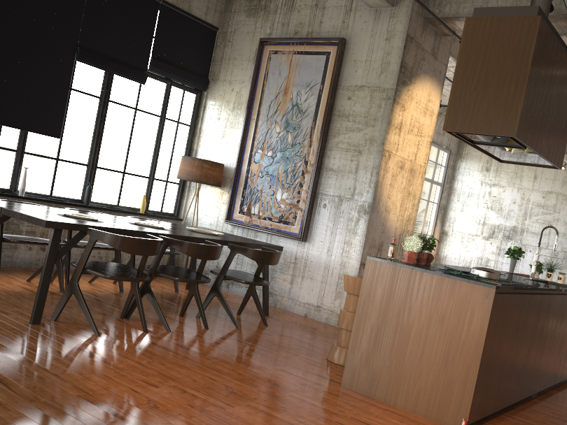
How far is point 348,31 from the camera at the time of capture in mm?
9406

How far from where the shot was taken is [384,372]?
5.55 m

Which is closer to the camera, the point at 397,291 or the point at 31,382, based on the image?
the point at 31,382

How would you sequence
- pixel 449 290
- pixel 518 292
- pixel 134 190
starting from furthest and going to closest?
1. pixel 134 190
2. pixel 518 292
3. pixel 449 290

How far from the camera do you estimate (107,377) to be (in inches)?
189

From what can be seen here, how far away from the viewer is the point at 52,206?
9.08m

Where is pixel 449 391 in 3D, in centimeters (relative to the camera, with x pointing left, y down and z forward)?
(-140, 152, 517)

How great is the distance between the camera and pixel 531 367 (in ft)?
21.0

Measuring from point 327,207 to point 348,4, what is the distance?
3090 mm

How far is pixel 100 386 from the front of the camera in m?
4.56

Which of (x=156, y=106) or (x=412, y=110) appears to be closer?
(x=412, y=110)

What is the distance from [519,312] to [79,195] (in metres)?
6.62

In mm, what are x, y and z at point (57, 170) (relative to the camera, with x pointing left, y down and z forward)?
(3282, -600, 9153)

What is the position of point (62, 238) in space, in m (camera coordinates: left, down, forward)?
(3.26, 0.39, 9.28)

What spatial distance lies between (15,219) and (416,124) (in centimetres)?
595

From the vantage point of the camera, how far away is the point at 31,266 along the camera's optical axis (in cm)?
895

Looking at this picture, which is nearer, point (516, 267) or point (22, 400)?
point (22, 400)

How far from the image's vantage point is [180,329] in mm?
6885

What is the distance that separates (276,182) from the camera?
983 centimetres

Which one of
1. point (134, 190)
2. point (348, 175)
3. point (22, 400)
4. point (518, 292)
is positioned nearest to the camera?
point (22, 400)

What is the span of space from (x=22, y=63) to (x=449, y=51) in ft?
20.8

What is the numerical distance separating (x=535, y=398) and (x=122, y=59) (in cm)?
744

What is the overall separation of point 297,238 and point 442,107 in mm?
10177
